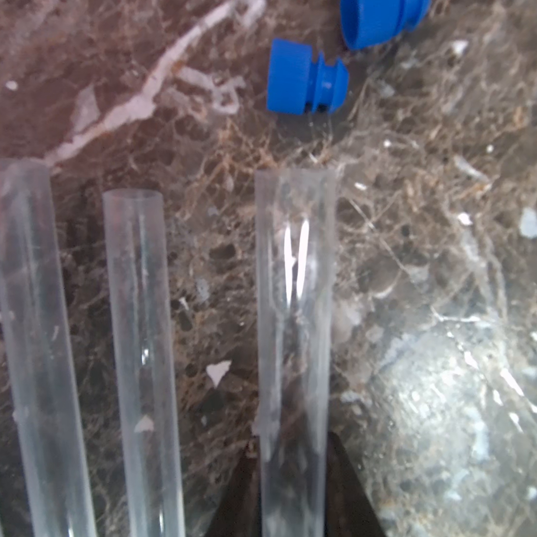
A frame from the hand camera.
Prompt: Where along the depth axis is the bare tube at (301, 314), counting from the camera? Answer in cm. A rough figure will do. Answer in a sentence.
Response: The range from the camera to the bare tube at (301, 314) is 9 centimetres.

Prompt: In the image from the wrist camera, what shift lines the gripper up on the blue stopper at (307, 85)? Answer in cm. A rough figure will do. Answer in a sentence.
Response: In the wrist camera view, aligning the jaws with the blue stopper at (307, 85) takes a move of 0 centimetres right and 9 centimetres up.

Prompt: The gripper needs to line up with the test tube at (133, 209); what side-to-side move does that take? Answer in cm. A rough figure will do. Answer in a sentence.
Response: The off-center distance of the test tube at (133, 209) from the gripper centerline is 5 centimetres left.

